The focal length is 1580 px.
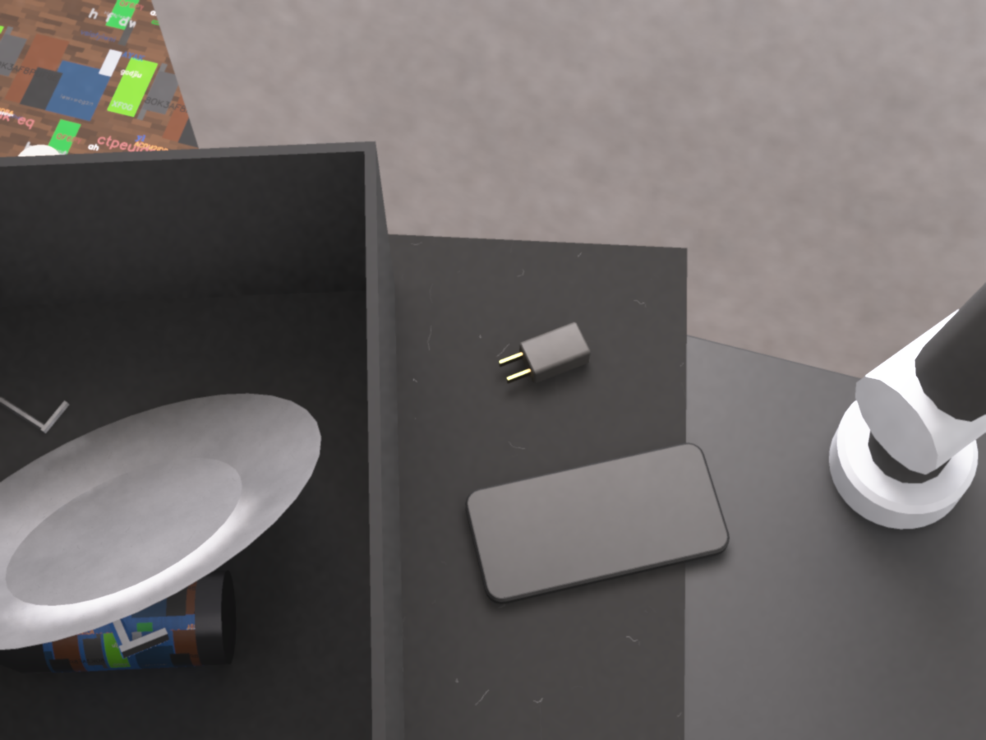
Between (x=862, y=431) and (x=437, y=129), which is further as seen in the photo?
(x=437, y=129)

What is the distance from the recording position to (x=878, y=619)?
0.95 metres

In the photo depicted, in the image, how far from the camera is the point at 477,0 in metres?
1.26

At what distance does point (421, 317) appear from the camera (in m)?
1.04

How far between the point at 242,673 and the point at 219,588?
6.5cm

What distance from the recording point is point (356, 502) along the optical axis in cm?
97.9

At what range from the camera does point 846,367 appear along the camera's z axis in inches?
64.51

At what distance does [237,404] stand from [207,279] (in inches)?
3.77

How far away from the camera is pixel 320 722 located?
92.2 centimetres

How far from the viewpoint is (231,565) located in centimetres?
96.3

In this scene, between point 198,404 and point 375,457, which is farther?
point 198,404

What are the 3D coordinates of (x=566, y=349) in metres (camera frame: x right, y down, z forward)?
(0.047, -0.013, 1.007)

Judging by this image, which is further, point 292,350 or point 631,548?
point 292,350

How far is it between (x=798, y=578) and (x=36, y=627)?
0.45 m

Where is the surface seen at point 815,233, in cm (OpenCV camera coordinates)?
(29.2, -12.4, 142.7)

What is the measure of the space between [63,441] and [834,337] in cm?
85.6

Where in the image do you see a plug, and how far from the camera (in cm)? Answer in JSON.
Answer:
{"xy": [550, 353], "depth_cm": 100.6}

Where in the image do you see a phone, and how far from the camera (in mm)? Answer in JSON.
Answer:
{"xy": [596, 523], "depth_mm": 967}

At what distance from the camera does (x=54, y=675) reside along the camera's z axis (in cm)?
93.5
